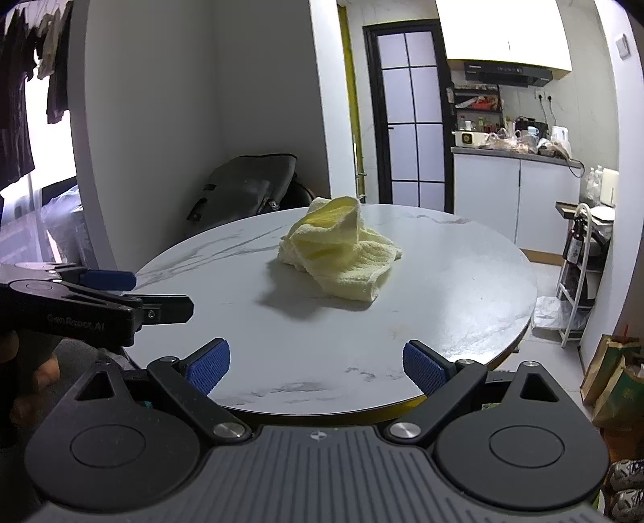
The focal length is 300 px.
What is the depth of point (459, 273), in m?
0.311
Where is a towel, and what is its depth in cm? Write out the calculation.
Location: (343, 253)
Opposite edges: (317, 283), (363, 218)
Size in the image = √((363 − 317)² + (283 − 218)²) = 80 px
Real size ≈ 7.9 cm
Depth = focal length × real size / size in the image = 300 × 7.9 / 80 = 29.6 cm
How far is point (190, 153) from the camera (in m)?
1.022
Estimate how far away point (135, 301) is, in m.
0.149
